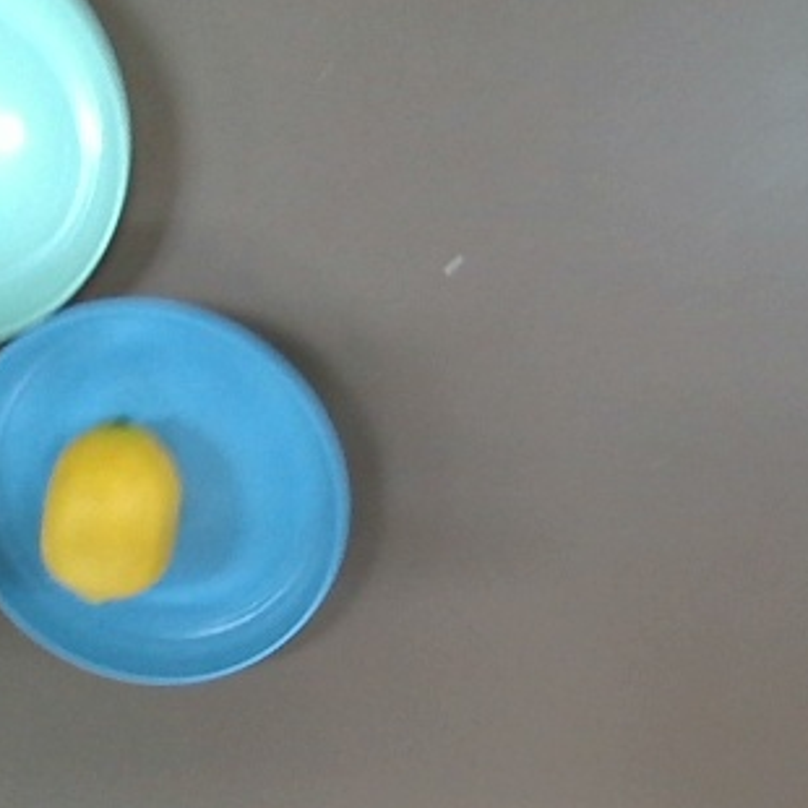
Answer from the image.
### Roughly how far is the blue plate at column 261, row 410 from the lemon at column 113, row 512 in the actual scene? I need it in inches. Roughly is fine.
Around 3 in.

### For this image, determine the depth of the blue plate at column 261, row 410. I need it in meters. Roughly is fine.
Roughly 0.50 m from the viewpoint.

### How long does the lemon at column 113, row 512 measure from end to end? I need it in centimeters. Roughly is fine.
It measures roughly 9 cm.

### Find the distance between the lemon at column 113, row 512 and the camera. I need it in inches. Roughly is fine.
The depth is 18 in.

